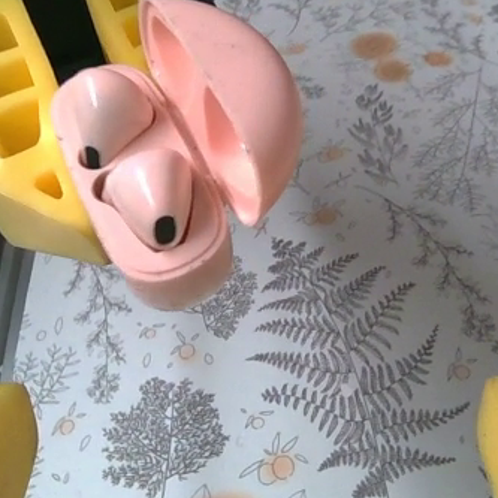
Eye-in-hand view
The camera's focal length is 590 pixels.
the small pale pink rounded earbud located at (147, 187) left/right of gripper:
left
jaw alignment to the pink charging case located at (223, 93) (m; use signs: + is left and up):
(0.005, 0.047)
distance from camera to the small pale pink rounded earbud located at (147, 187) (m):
0.089
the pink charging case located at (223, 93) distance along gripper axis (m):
0.015
